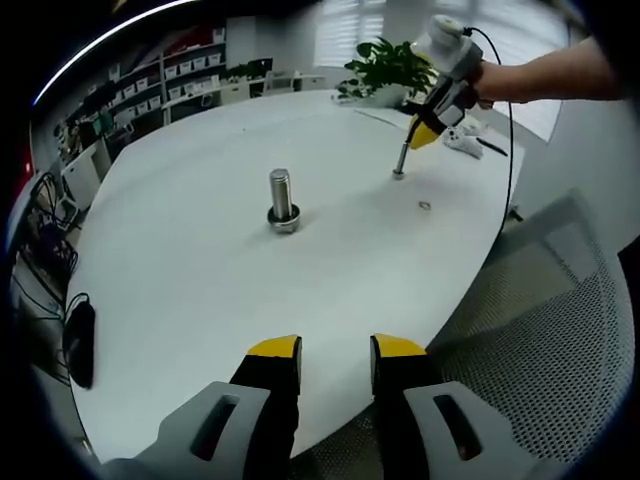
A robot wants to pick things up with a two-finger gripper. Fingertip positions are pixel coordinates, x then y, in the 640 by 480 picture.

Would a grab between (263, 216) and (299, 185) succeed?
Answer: Yes

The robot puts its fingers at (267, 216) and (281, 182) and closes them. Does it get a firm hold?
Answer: Yes

